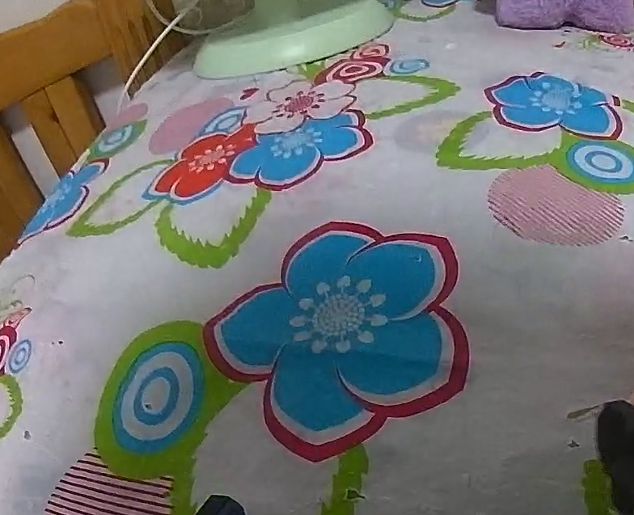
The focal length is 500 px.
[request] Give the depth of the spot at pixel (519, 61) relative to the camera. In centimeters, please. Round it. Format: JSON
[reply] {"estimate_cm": 29}
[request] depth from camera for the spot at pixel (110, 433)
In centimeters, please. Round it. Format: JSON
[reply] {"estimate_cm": 15}
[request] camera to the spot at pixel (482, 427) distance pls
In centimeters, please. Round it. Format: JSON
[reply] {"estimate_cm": 12}
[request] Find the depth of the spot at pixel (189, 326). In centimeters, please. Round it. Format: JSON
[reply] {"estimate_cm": 17}
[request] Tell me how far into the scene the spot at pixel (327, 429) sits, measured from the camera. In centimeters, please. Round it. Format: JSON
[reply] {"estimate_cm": 13}
